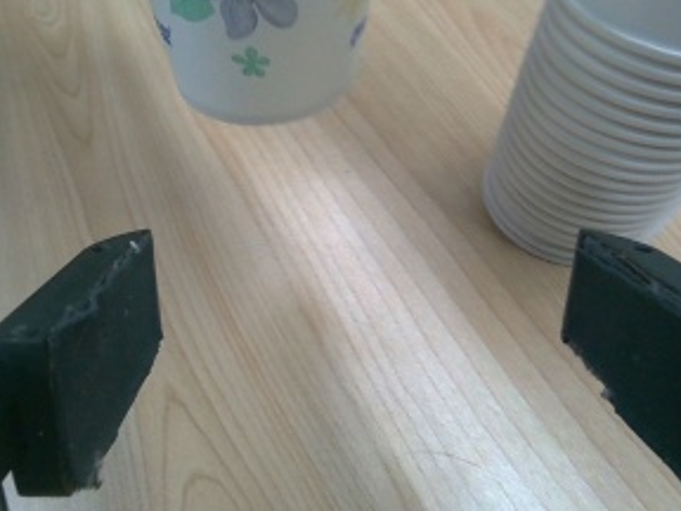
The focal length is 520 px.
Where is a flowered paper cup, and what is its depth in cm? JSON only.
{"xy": [258, 3], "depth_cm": 11.0}
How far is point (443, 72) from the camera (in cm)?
27.9
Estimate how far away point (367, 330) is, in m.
0.19
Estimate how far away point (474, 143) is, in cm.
24.8
